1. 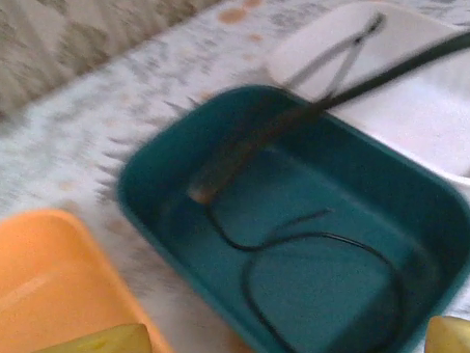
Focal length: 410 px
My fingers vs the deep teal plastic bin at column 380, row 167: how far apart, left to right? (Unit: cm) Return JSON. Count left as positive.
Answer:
{"left_cm": -7}
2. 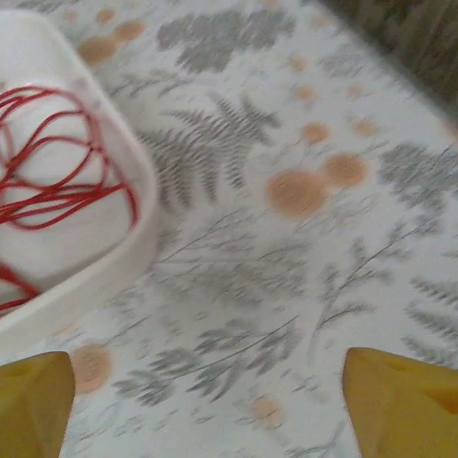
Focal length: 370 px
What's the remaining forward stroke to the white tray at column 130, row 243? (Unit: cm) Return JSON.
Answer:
{"estimate_cm": 10}
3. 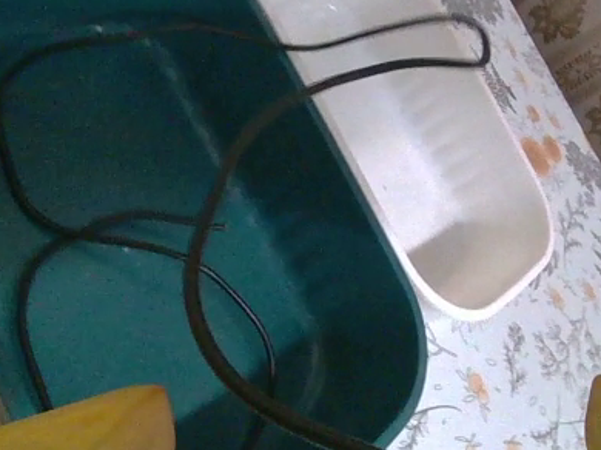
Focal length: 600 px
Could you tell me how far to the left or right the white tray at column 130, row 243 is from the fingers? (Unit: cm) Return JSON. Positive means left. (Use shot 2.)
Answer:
{"left_cm": 4}
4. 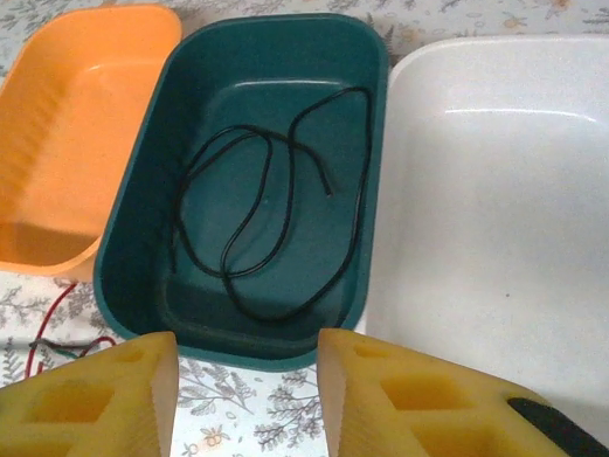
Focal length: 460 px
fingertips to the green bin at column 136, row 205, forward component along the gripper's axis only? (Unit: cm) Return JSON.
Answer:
{"estimate_cm": 21}
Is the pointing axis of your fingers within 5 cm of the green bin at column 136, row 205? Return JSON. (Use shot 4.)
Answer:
{"estimate": false}
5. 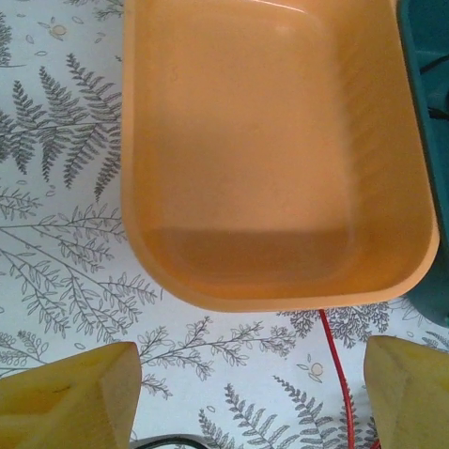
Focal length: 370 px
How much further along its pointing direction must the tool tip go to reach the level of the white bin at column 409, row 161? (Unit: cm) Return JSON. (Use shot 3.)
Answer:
{"estimate_cm": 32}
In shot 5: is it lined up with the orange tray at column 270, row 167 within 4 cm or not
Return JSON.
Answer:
{"estimate": true}
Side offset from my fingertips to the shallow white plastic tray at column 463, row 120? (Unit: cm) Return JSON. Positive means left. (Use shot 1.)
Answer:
{"left_cm": -17}
